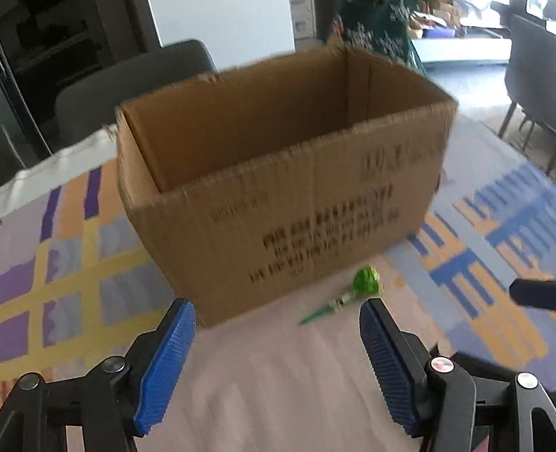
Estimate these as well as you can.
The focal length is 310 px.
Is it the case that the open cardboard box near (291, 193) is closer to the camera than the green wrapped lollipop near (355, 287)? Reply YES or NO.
YES
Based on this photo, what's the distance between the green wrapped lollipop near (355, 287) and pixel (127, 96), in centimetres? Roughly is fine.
60 cm
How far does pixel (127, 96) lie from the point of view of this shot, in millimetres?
572 mm
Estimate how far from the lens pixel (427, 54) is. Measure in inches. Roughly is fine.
77 in
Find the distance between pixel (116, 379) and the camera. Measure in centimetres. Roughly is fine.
7 cm
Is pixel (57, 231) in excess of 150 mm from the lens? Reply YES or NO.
YES
